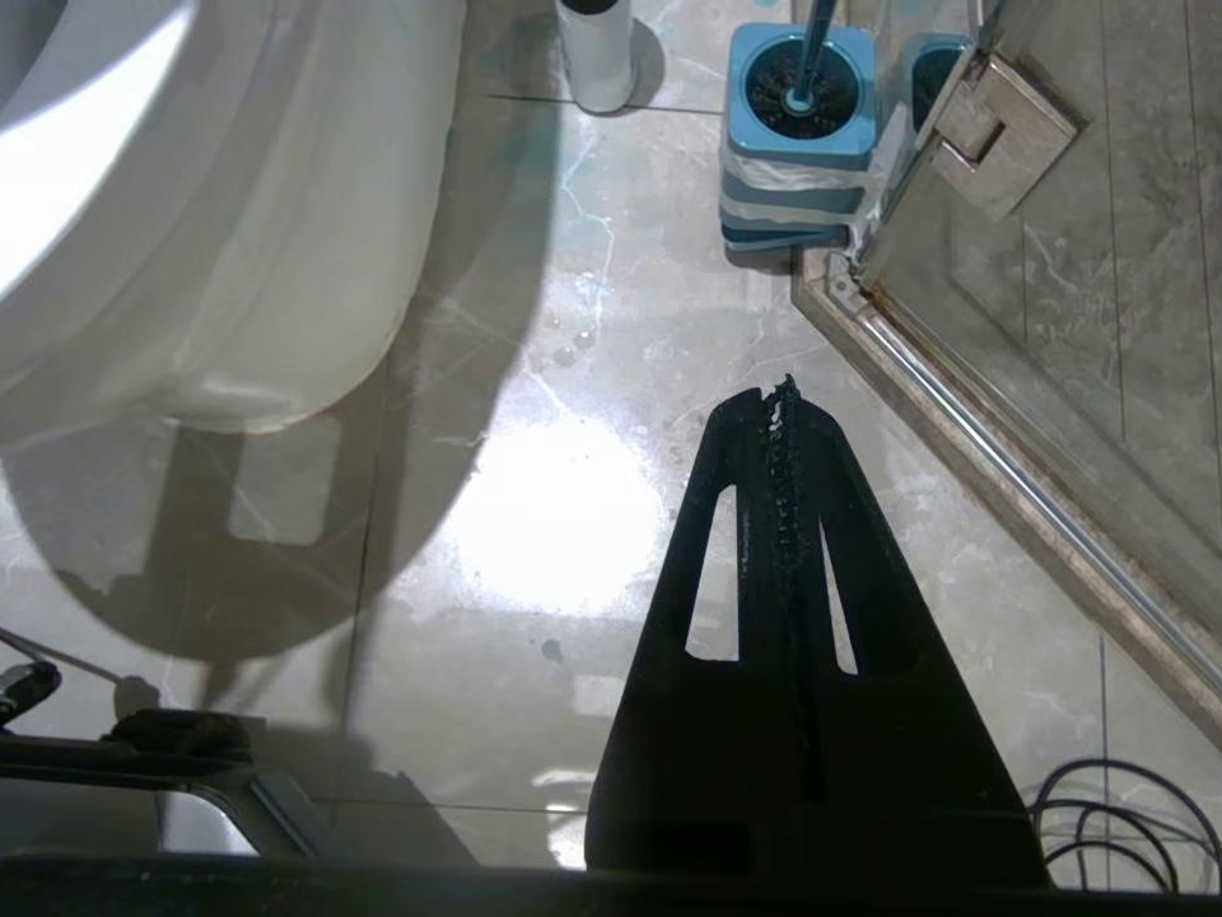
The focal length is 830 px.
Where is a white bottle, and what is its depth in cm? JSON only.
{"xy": [597, 52], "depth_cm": 65.2}
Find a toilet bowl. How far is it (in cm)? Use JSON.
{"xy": [191, 256], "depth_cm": 34.2}
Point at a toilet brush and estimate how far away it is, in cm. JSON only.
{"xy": [807, 69], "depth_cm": 54.5}
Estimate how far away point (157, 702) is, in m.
0.616
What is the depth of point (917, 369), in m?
0.652
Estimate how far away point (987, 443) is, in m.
0.639
